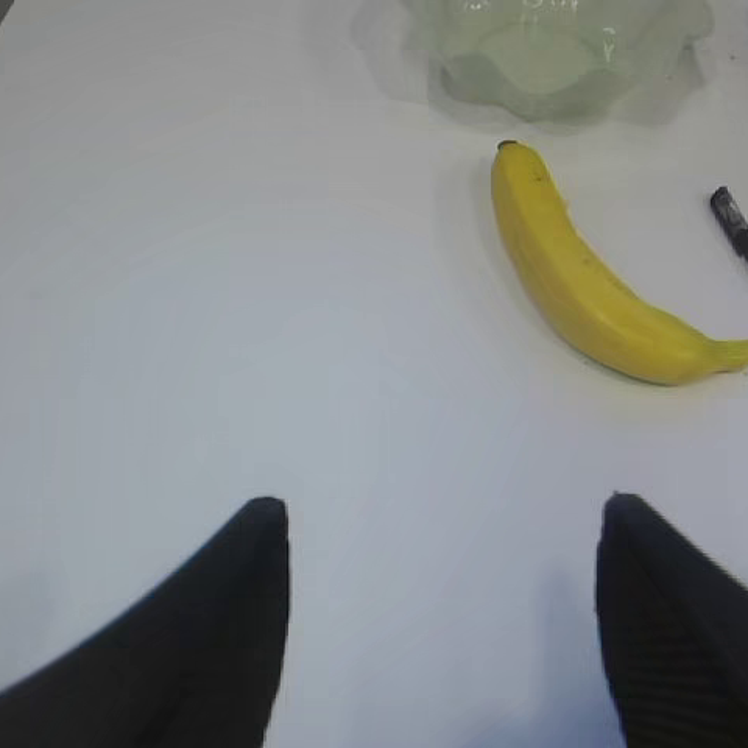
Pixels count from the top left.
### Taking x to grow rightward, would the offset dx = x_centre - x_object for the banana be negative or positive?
negative

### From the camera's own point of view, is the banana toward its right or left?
right

